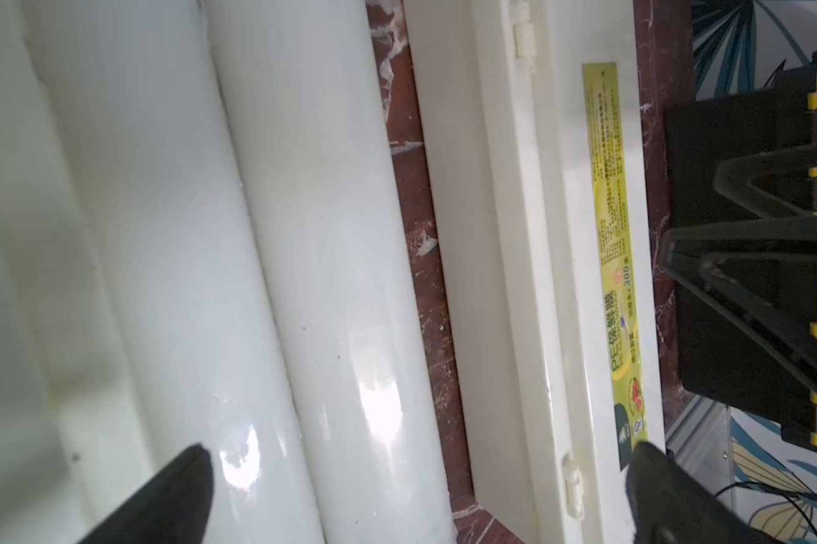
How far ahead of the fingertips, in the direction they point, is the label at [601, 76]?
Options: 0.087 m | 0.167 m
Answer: 0.167 m
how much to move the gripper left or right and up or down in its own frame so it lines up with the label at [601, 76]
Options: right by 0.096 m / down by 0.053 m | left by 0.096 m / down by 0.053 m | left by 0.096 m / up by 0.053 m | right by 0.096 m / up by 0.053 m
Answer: right by 0.096 m / up by 0.053 m
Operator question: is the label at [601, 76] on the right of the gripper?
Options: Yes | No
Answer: Yes
